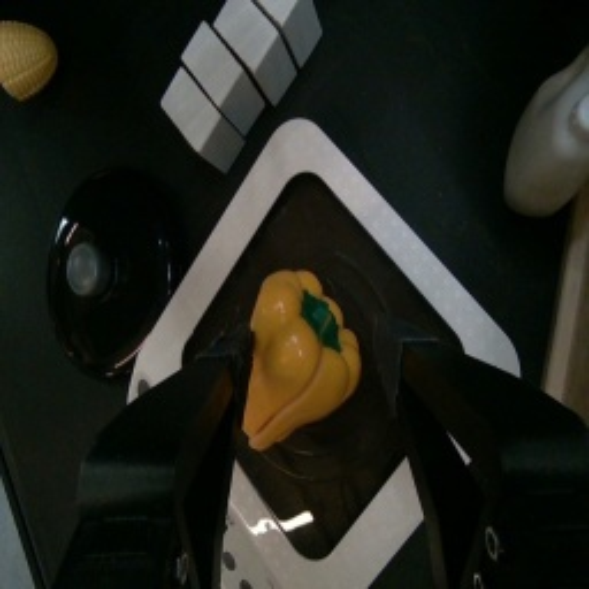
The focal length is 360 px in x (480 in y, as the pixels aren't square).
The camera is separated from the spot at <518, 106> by 20 cm.
